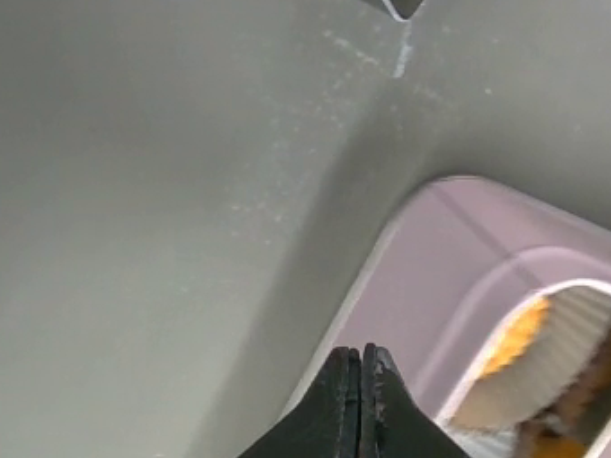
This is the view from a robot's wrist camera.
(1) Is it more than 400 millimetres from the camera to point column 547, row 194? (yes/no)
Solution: No.
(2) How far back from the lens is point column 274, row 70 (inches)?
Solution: About 6.7 inches.
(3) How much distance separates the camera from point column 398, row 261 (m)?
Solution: Maybe 0.187 metres.
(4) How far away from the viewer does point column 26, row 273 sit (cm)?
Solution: About 17.5 centimetres.
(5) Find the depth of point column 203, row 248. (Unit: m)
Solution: That's 0.186 metres.
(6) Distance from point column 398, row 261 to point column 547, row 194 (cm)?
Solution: roughly 5.8 centimetres
